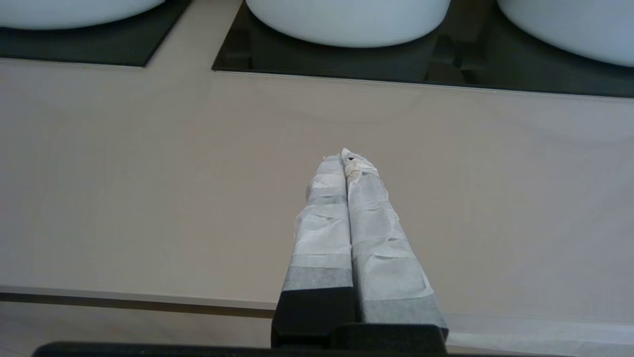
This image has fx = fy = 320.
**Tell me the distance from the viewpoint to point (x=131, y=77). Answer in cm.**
Around 34.4 centimeters

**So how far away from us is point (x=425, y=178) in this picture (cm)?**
Around 26.8 centimeters

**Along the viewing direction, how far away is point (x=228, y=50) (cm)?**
Around 37.1 centimeters

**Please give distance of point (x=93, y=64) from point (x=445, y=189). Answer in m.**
Around 0.395 meters

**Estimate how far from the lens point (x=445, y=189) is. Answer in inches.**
Around 10.3 inches

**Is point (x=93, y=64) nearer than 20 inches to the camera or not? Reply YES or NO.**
YES

